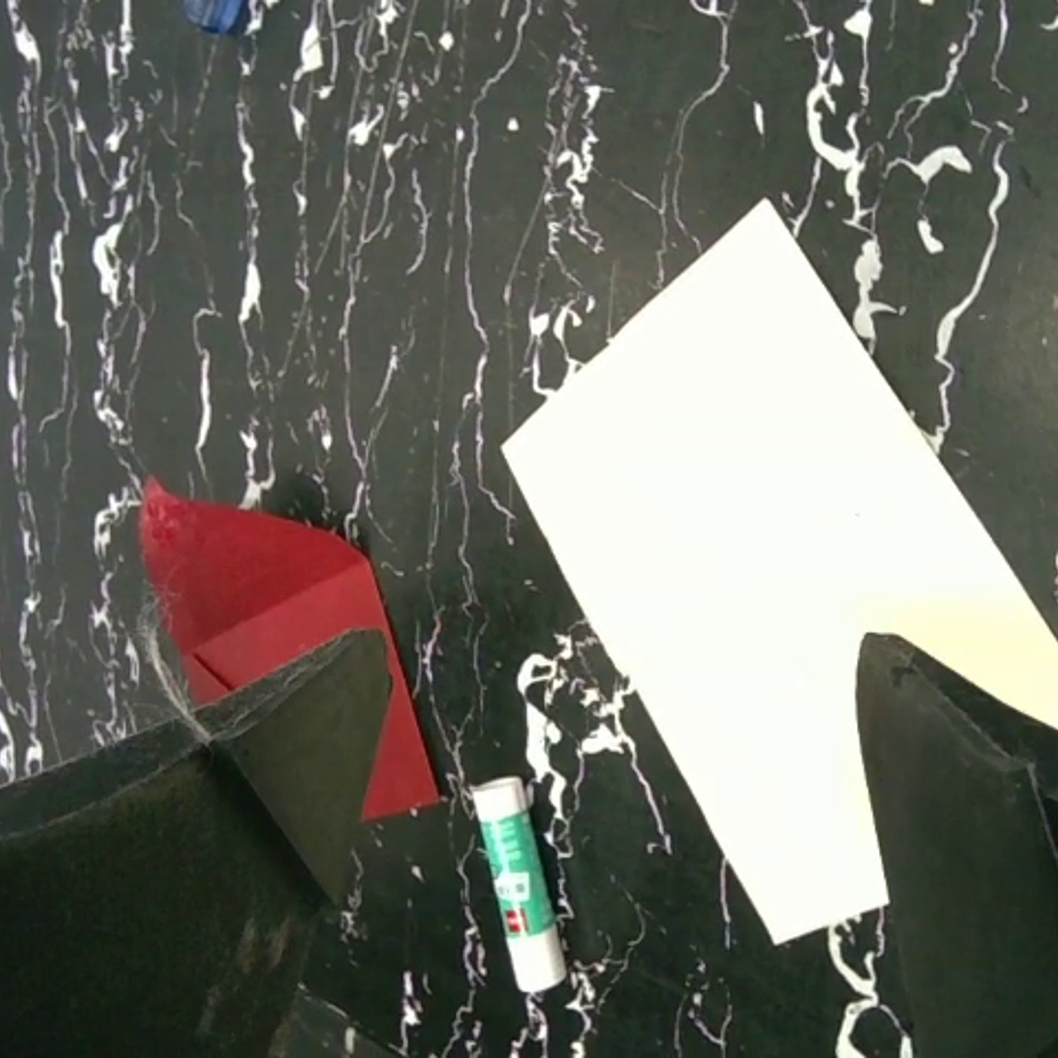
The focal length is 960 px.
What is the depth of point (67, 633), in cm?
57.5
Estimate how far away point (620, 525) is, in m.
0.347
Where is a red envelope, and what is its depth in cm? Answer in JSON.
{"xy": [263, 585], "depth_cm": 46.1}
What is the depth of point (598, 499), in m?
0.350
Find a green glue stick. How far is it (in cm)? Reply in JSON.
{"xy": [530, 926], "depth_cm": 37.2}
